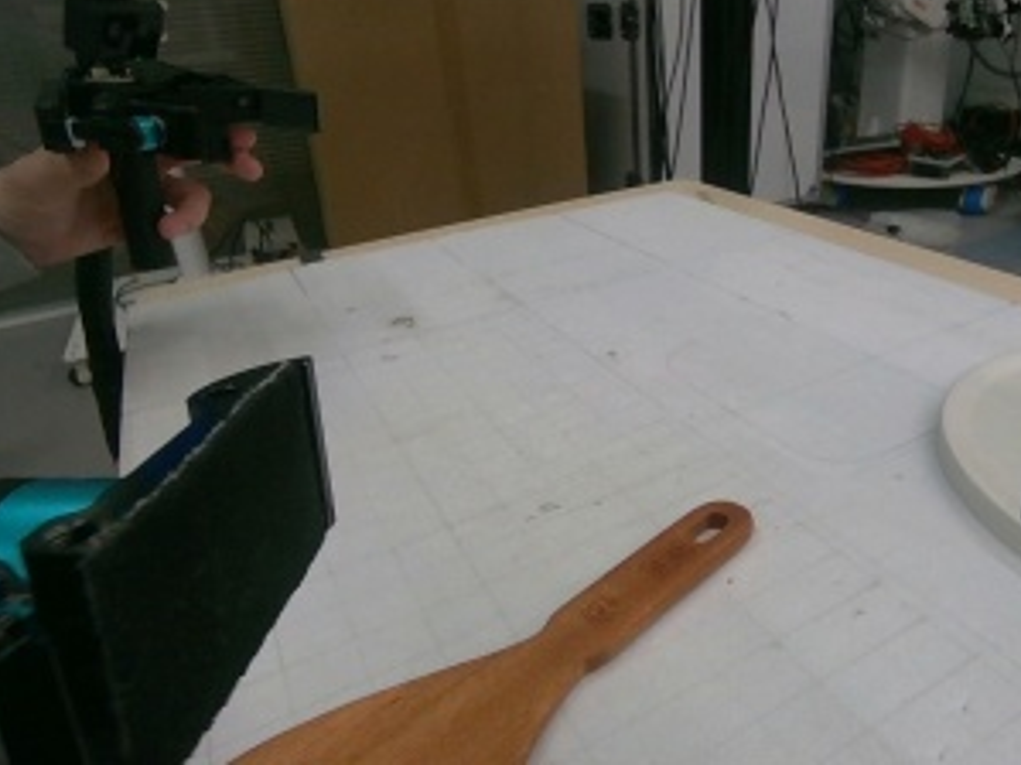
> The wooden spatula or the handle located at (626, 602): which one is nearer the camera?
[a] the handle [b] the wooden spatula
[b] the wooden spatula
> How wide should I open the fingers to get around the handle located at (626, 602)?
0.9 inches
